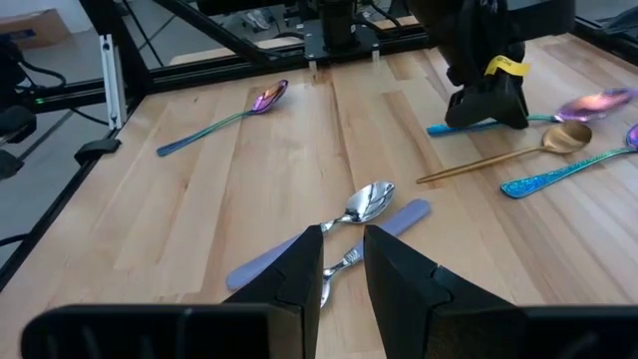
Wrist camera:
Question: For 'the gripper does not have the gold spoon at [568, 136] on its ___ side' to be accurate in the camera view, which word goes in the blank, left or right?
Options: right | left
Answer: left

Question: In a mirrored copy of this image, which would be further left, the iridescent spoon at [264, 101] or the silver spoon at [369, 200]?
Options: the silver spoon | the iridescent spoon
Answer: the silver spoon

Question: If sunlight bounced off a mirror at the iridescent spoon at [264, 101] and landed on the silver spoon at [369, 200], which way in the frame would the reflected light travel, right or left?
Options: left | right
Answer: right

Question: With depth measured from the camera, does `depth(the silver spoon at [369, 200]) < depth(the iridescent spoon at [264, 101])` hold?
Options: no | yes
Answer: yes

